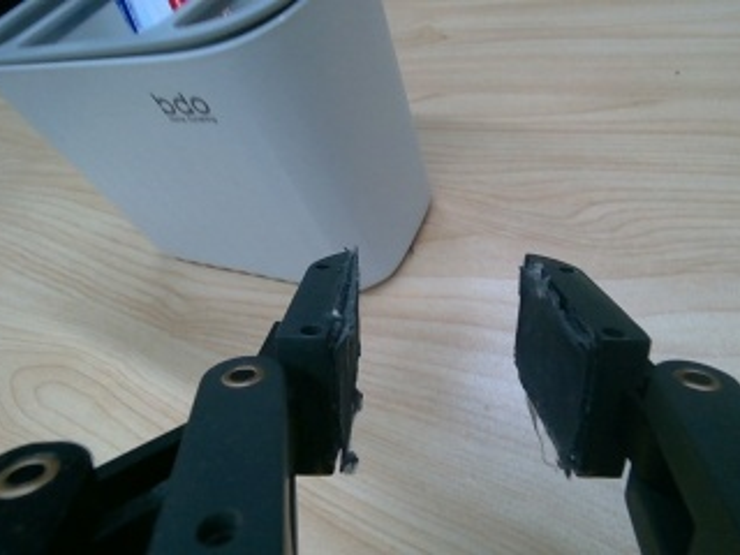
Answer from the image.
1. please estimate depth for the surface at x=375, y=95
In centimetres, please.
16.5 cm
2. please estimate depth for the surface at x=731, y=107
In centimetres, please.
20.8 cm
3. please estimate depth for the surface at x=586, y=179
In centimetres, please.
20.9 cm
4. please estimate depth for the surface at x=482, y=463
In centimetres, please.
15.4 cm
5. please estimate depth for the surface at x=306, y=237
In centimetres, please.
18.2 cm
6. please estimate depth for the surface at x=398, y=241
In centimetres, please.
20.1 cm
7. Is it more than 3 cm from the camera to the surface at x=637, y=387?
Yep
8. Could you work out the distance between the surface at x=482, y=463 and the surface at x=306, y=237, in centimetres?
9.6 cm
